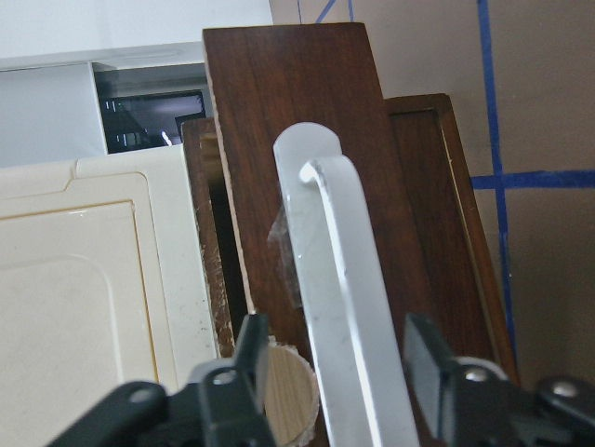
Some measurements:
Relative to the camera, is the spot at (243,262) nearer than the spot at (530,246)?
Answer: yes
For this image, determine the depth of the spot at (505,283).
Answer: 0.313m
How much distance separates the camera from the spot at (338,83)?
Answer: 0.207m
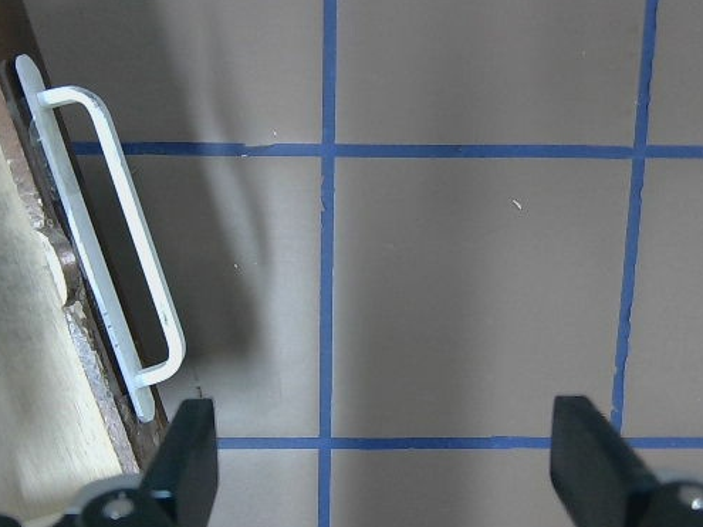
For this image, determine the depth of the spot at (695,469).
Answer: 0.562m
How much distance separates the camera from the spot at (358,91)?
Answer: 0.497m
